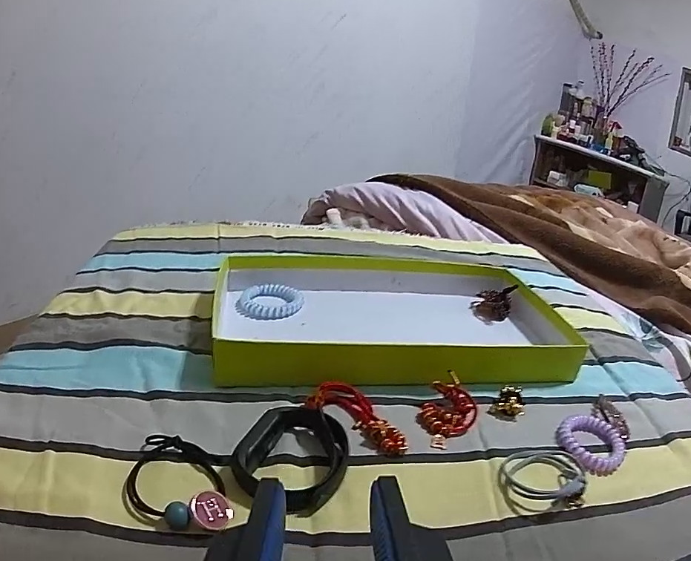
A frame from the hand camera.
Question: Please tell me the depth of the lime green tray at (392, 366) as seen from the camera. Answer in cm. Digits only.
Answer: 28.6

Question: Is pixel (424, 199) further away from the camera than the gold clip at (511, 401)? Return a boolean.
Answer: True

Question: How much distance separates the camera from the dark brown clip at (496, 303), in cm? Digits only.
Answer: 40.8

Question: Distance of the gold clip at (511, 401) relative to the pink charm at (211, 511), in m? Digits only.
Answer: 0.200

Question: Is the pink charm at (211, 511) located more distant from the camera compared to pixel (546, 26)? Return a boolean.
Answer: False

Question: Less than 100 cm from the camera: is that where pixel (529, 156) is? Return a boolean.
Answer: False

